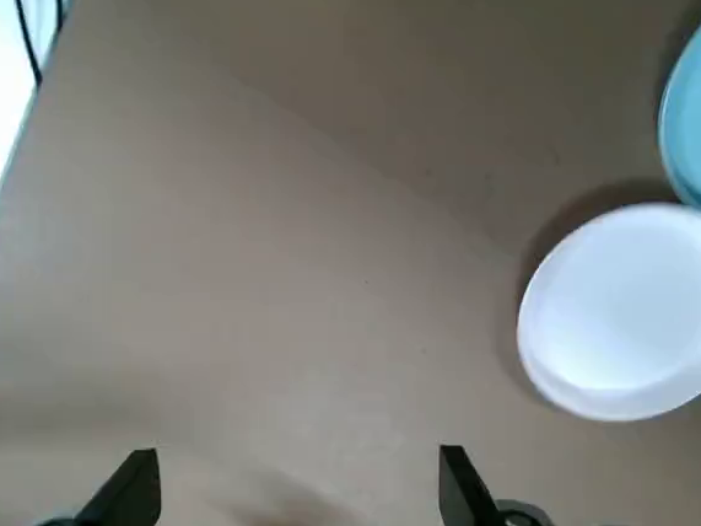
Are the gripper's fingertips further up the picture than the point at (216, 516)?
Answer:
Yes.
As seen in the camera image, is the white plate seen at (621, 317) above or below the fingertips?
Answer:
Above.
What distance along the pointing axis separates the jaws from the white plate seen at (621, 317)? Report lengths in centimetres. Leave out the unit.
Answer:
24.5
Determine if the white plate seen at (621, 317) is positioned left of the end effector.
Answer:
No.
